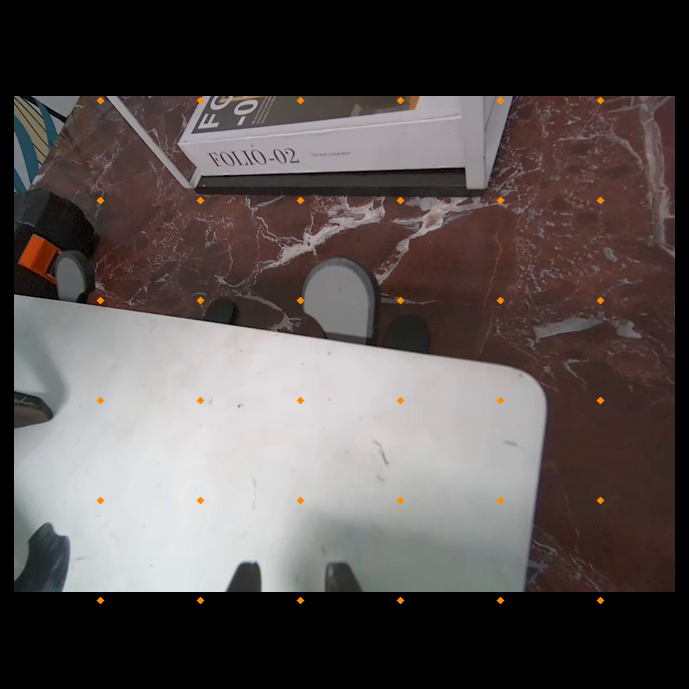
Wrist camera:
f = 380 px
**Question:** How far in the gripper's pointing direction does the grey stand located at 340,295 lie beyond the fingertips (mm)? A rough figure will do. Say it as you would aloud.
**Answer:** seventy-five millimetres

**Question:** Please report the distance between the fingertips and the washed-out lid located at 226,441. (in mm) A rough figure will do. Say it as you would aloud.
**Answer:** fifty-two millimetres

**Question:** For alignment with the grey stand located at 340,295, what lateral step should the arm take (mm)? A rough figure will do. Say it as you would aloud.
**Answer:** right seventeen millimetres

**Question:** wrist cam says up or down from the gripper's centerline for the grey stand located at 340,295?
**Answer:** up

